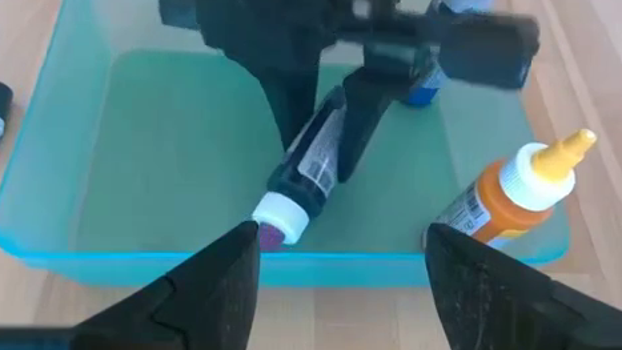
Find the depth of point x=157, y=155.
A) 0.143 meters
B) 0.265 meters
B
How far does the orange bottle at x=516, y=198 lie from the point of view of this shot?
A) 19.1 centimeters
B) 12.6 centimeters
A
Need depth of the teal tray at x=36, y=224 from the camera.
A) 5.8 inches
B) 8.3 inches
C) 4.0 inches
B
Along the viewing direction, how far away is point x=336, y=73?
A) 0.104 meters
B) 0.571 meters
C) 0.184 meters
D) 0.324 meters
D
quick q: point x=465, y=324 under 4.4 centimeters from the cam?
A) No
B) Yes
A
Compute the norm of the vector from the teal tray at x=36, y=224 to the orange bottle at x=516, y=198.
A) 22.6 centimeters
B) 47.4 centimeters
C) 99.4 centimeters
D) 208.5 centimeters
A
